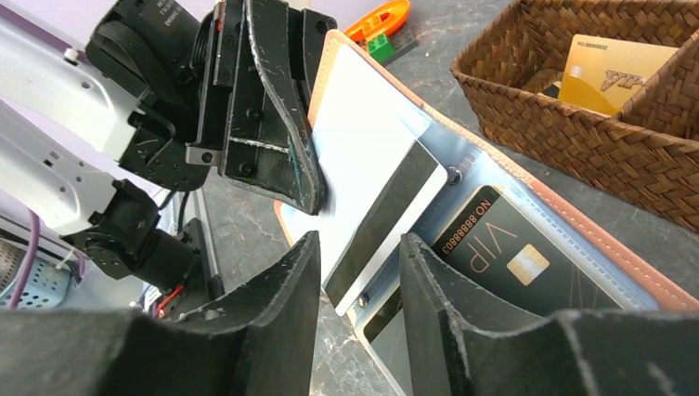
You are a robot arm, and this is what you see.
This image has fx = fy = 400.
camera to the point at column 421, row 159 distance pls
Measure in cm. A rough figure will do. roughly 13cm
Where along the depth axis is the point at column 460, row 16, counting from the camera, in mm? roughly 521mm
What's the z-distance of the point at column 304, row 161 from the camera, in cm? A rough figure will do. roughly 17cm
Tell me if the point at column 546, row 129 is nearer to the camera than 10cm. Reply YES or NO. NO
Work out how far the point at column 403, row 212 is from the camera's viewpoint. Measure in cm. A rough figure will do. roughly 14cm
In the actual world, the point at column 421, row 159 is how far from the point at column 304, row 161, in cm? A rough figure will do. roughly 6cm
